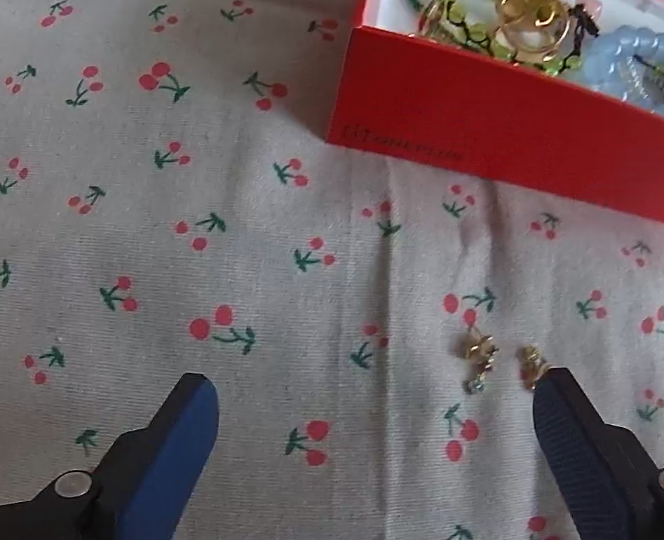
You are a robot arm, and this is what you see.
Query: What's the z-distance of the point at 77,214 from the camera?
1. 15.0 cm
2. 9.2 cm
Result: 1
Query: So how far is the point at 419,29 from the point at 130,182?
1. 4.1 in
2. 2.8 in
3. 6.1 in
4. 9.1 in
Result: 1
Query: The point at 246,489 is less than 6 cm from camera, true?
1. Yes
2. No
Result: 2
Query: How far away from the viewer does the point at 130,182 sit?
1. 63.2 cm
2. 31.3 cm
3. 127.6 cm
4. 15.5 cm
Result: 4
